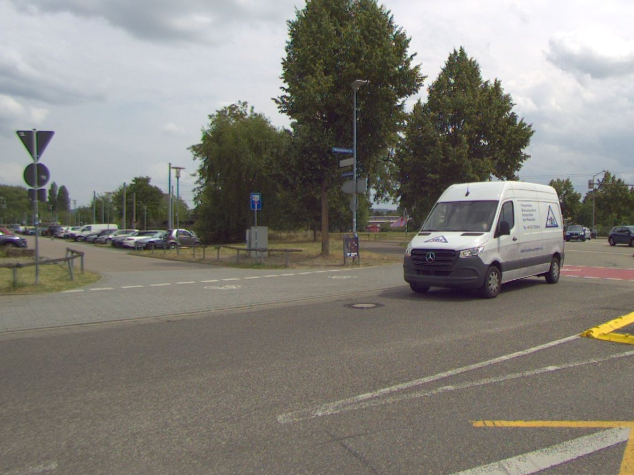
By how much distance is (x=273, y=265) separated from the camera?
19.5 m

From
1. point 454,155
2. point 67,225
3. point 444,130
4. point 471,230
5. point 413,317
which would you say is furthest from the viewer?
point 67,225

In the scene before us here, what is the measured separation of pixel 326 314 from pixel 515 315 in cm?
308

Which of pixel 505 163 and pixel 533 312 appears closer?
pixel 533 312

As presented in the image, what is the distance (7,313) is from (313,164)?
49.0ft

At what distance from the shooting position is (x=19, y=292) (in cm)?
1192

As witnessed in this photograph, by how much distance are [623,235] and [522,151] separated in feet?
42.5

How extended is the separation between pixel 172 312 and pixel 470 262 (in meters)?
5.98

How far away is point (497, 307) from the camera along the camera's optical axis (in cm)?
921

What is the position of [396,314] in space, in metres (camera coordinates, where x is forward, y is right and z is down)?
(8.49, 1.30, 1.21)

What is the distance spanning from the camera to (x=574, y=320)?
25.3ft

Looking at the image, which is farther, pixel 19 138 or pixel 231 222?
pixel 231 222

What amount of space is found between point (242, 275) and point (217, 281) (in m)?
1.43

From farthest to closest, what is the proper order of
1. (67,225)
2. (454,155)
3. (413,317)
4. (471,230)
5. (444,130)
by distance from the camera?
(67,225), (444,130), (454,155), (471,230), (413,317)

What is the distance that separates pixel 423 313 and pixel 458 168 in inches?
832

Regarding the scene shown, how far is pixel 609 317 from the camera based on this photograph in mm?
7483

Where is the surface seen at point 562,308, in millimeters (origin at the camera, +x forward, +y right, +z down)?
(8768, 4276, 1190)

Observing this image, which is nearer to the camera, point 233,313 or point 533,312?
point 533,312

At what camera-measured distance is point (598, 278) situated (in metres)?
13.6

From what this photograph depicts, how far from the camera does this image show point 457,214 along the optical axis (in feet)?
44.1

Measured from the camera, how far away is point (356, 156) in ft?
81.6

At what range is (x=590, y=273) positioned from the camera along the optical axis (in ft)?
49.9

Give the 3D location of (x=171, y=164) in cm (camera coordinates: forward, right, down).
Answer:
(3029, -807, -394)
